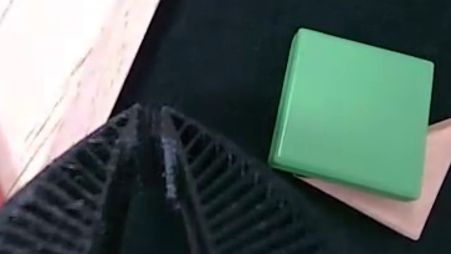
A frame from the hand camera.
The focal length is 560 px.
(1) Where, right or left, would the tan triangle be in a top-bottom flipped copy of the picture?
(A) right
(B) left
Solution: (A)
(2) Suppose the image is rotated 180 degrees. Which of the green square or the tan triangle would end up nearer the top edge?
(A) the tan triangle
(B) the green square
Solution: (A)
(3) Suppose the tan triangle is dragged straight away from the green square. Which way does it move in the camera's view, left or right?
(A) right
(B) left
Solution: (A)
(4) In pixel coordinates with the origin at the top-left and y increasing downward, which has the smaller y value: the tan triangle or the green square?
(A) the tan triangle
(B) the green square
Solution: (B)
